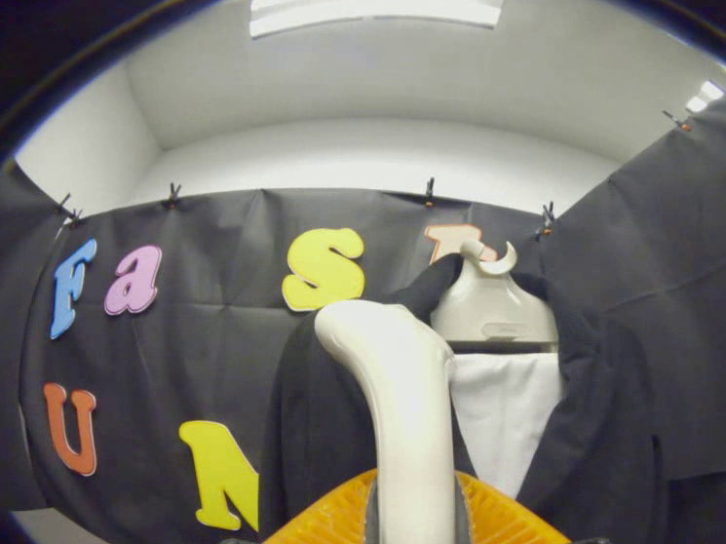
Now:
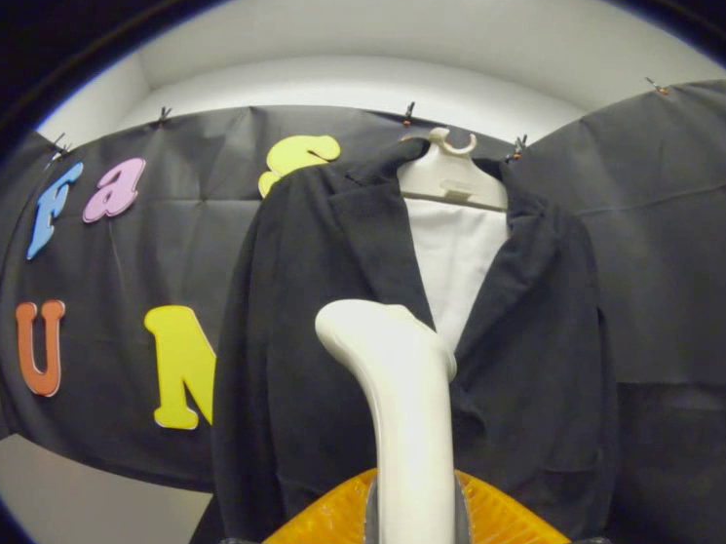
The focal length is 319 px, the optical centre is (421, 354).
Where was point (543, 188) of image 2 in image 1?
[580, 273]
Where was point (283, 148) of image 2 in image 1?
[303, 245]
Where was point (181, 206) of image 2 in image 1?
[204, 311]
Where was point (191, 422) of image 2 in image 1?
[233, 524]
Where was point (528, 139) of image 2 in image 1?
[556, 208]
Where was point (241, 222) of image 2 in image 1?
[268, 337]
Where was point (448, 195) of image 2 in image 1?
[491, 341]
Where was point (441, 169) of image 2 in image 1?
[480, 300]
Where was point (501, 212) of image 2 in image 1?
[551, 351]
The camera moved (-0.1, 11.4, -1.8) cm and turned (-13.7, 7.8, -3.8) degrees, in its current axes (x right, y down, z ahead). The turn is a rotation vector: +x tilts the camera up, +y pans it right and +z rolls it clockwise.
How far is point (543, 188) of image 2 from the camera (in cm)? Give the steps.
In image 1: (580, 273)
Lens distortion: too large to triangulate
Estimated depth: about 67.5 cm
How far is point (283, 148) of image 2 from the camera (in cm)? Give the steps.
In image 1: (303, 245)
Lens distortion: too large to triangulate
Estimated depth: about 56.9 cm
